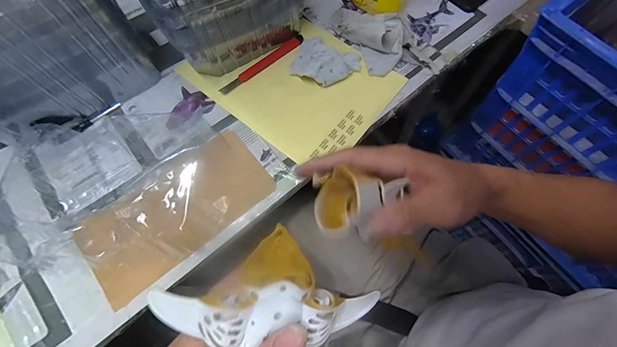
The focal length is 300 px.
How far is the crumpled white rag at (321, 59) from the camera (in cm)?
44.5
